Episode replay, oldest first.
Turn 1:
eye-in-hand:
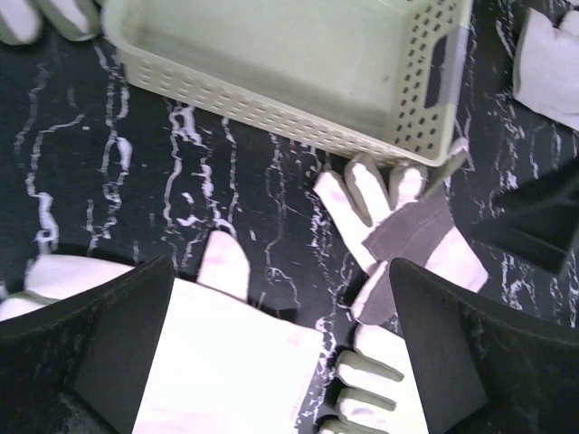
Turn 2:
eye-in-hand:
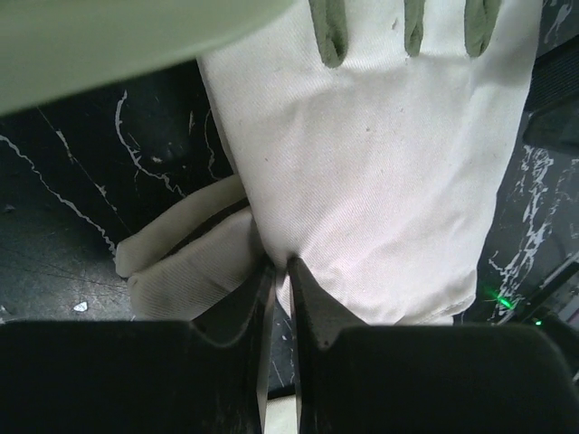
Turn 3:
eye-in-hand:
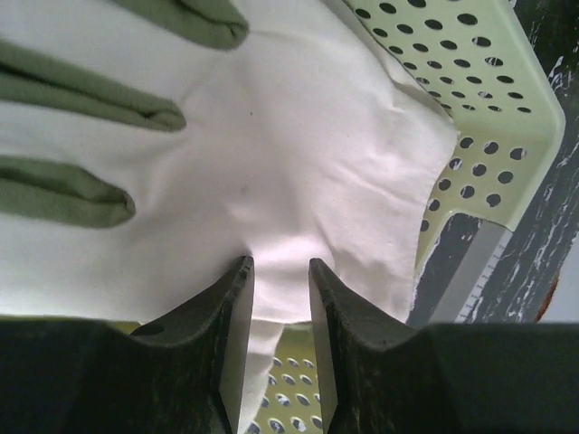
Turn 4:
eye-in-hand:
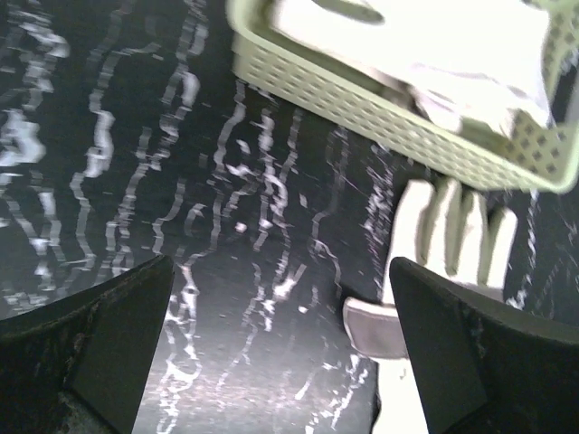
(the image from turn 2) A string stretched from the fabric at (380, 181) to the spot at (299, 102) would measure 4.7 centimetres.
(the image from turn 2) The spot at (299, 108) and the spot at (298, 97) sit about 0.4 centimetres from each other.
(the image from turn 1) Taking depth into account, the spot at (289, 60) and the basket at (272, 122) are 8.5 centimetres apart.
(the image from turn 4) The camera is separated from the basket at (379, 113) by 26.5 centimetres.
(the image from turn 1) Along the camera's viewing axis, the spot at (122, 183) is 29.4 centimetres out.
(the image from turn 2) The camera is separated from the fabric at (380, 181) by 13.8 centimetres.
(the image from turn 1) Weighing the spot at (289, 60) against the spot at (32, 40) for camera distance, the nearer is the spot at (32, 40).
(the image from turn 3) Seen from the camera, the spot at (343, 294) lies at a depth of 10.0 centimetres.
